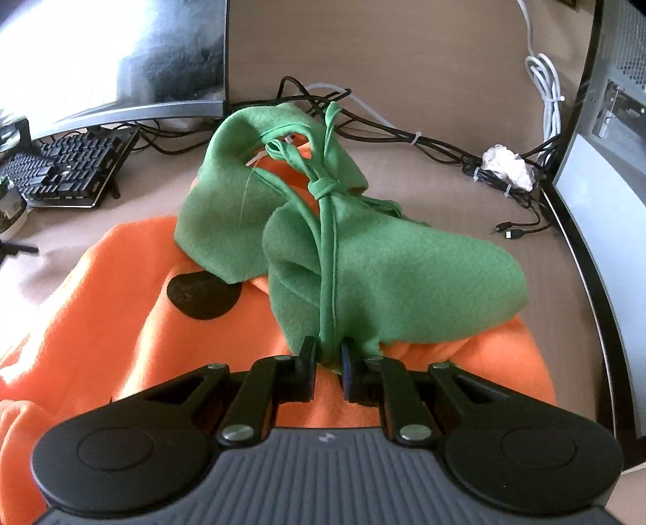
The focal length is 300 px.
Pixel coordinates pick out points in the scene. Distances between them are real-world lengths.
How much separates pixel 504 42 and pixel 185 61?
38.8 cm

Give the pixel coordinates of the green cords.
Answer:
[328, 259]

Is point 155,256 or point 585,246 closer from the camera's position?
point 155,256

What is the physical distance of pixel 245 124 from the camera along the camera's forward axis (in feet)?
0.524

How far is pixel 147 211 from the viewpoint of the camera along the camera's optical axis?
280 millimetres

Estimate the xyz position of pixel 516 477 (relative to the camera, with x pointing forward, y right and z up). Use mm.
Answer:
(36, 34, -37)

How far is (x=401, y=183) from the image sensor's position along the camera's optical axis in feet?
1.074

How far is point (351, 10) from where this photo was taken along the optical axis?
0.285m

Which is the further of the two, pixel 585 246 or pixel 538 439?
pixel 585 246

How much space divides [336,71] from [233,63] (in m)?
0.163

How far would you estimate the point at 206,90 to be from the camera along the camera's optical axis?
0.230m

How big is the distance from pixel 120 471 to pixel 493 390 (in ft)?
0.294

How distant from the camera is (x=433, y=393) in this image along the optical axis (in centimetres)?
7.8

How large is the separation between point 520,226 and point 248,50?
1.446 ft

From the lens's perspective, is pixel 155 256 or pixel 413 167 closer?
pixel 155 256

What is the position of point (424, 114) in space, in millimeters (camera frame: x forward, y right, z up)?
(375, 139, 220)

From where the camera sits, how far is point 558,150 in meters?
0.282

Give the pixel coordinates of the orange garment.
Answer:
(121, 307)

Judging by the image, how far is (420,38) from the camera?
295 millimetres
